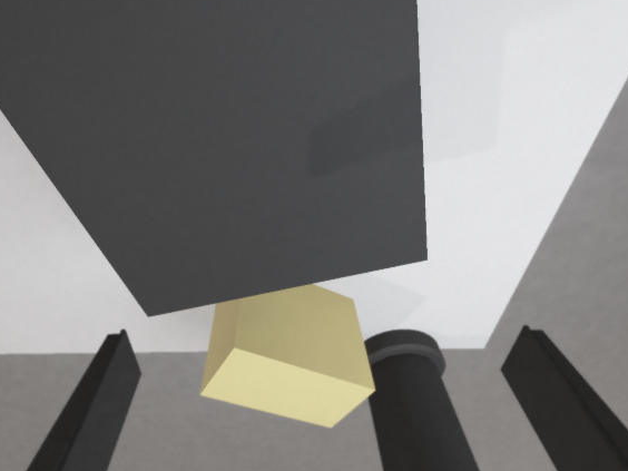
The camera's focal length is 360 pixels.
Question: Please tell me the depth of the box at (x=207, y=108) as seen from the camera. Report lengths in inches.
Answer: approx. 5.0 inches

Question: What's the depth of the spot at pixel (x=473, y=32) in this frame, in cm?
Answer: approx. 20.6 centimeters

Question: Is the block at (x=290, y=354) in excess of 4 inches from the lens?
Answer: yes

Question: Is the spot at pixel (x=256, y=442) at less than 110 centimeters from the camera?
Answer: no

